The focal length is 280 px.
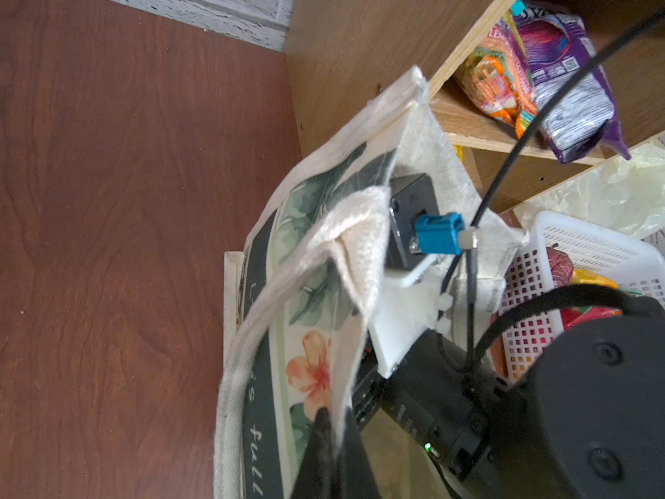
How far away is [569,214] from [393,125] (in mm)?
574

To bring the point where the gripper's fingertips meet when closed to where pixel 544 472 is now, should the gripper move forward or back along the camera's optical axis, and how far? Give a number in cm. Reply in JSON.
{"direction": "back", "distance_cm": 2.0}

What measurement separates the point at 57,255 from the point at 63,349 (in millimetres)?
76

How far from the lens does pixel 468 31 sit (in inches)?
5.71

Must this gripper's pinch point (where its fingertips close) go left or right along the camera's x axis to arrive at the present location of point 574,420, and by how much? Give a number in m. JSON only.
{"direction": "right", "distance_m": 0.063}

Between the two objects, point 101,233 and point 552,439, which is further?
point 101,233

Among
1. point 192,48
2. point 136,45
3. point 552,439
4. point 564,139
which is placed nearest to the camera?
point 552,439

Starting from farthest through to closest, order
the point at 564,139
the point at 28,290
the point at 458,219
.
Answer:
the point at 564,139, the point at 28,290, the point at 458,219

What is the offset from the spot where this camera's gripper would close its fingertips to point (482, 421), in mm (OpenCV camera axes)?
(72, 23, 39)

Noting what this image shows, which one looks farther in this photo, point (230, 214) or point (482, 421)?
point (230, 214)

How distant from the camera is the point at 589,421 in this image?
0.07 metres

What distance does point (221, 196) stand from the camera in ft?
1.04

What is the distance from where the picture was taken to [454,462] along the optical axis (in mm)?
135

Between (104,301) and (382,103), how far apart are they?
0.907ft

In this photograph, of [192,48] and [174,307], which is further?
[192,48]

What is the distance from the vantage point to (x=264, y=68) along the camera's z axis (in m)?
0.40

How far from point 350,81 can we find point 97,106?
0.26 m

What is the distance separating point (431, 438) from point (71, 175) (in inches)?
14.10

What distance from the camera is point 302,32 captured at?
35.2cm

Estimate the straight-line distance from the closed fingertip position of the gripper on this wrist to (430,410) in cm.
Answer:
7.5

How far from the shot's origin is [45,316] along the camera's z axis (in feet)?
0.75

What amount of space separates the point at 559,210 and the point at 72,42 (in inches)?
28.47

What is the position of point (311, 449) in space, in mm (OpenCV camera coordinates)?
(-5, 49, 72)

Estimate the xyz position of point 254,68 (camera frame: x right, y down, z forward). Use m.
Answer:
(-0.107, -0.228, 0.390)

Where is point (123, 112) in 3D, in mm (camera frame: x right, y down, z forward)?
(-221, -135, 304)

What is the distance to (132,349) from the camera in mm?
244

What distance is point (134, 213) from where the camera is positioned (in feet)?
0.91
